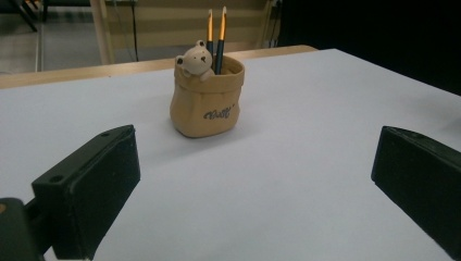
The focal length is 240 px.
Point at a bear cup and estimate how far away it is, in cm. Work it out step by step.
Position in the image: (203, 106)
Endpoints: (174, 92), (238, 100)
Size in pixels = √((238 - 174)² + (100 - 92)²) = 64 px
Physical size ≈ 7.3 cm
Depth = focal length × physical size / size in pixels = 240 × 7.3 / 64 = 27.4 cm
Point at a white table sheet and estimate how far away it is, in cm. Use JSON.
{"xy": [260, 193], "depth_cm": 22.2}
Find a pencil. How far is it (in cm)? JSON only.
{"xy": [220, 51], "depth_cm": 28.2}
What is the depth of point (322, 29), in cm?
129.5
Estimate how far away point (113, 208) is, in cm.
7.5
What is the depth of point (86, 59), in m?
2.125
